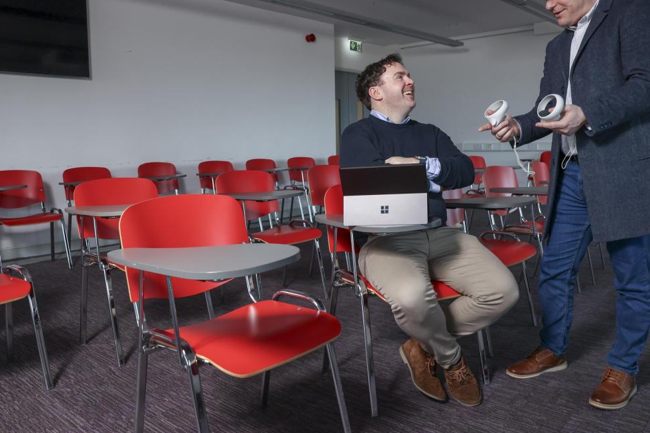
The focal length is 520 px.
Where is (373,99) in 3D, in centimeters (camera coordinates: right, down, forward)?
(22, -52, 226)

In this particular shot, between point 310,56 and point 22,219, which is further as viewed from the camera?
point 310,56

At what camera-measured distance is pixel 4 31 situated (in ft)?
16.0

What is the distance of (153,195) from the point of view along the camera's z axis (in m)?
3.24

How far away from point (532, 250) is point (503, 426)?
1031mm

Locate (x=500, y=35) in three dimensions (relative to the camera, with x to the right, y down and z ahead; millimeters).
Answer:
(3185, -3288, 9203)

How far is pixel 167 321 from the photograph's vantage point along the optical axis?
9.85ft

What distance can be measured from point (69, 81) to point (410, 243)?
15.4ft

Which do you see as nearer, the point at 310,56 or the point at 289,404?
the point at 289,404

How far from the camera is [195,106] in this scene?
6471 millimetres

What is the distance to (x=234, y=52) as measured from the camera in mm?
6852

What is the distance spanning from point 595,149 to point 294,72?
6375 millimetres

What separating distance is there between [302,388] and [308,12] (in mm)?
6318

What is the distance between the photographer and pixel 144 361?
4.90 ft

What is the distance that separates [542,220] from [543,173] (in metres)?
0.88

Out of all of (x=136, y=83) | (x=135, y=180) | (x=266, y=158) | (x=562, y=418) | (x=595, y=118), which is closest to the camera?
(x=595, y=118)

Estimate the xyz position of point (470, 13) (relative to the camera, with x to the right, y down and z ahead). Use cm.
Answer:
(225, -314, 784)

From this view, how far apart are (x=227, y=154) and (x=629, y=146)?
5.69 metres

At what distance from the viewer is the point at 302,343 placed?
1460 mm

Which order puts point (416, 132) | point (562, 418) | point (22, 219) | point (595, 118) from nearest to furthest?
1. point (595, 118)
2. point (562, 418)
3. point (416, 132)
4. point (22, 219)

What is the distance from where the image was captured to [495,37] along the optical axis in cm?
926

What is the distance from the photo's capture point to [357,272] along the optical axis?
6.40ft
